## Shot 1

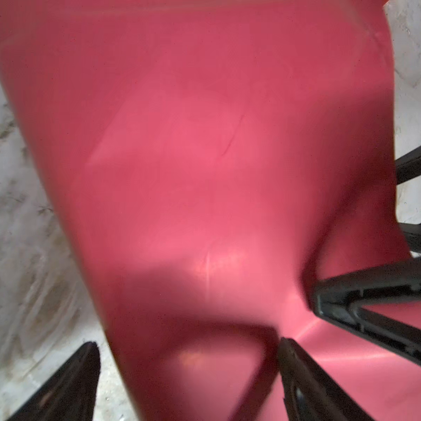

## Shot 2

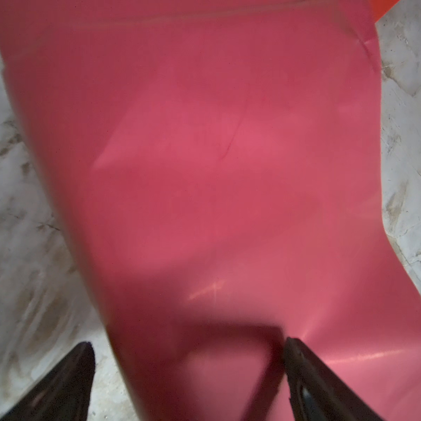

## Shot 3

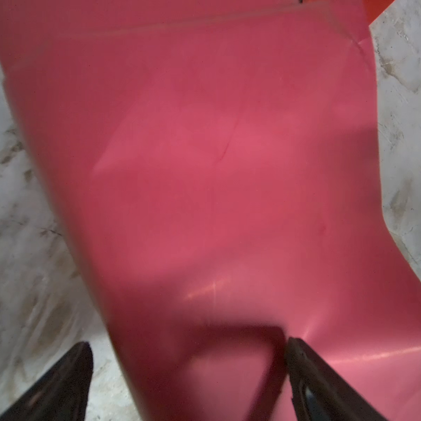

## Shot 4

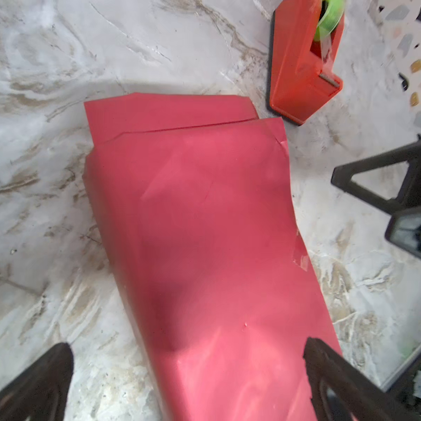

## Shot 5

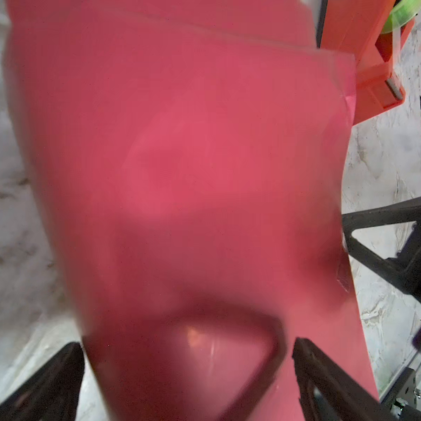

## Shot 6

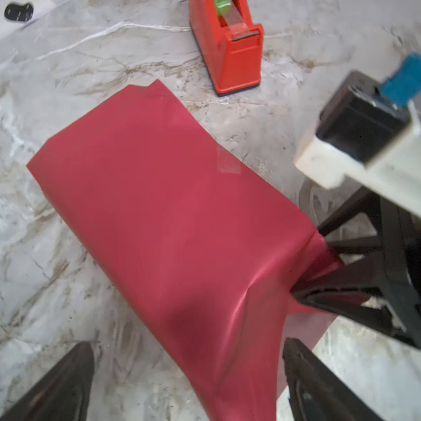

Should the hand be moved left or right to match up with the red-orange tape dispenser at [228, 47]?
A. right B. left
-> A.
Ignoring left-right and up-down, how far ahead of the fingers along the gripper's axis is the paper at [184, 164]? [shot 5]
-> 1 centimetre
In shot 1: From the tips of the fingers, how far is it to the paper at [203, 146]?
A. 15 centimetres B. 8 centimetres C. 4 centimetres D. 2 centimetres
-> B.
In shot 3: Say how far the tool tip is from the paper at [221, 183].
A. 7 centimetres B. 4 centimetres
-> A.
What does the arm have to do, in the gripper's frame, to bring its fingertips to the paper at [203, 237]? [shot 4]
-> right: 1 centimetre; up: 1 centimetre; forward: 7 centimetres
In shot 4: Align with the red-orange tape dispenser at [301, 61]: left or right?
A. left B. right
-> B.
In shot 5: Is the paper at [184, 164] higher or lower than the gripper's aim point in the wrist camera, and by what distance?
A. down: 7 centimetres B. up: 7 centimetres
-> B.
